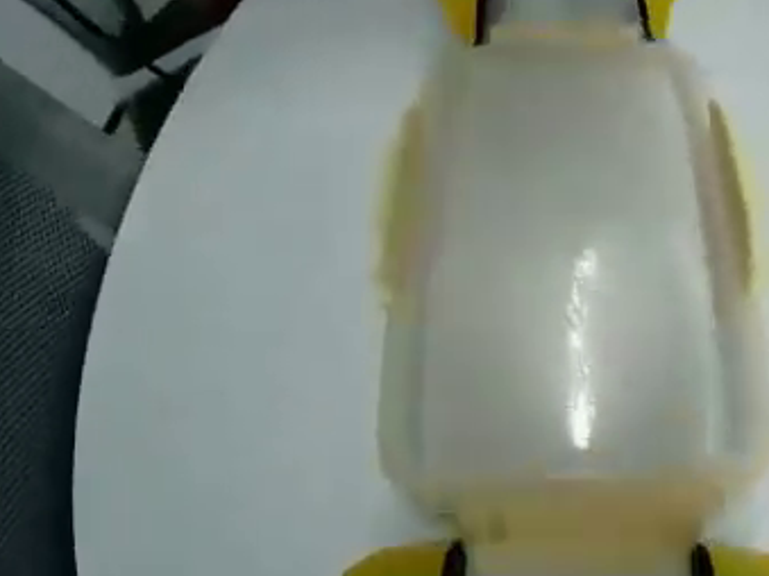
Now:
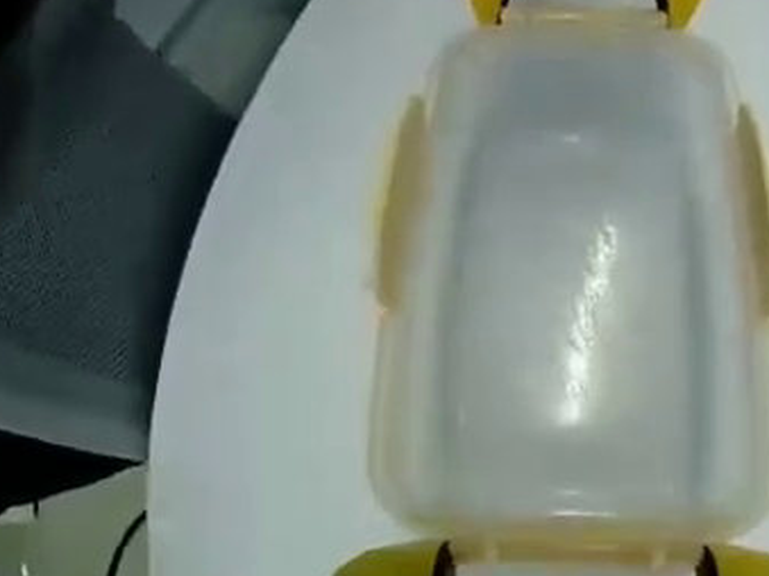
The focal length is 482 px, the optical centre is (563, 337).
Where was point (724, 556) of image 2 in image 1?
on the gripper
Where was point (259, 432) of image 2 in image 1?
out of view
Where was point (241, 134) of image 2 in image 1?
out of view
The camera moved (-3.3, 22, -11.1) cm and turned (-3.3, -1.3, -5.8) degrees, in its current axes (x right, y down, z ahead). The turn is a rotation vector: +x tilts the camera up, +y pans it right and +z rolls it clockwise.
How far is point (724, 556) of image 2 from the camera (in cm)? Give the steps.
In image 1: it moves with the camera, so can't triangulate
Depth by eye ≈ 9.3 cm
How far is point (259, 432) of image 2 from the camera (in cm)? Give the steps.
In image 1: out of view, so can't triangulate
Depth by eye ≈ 18.7 cm
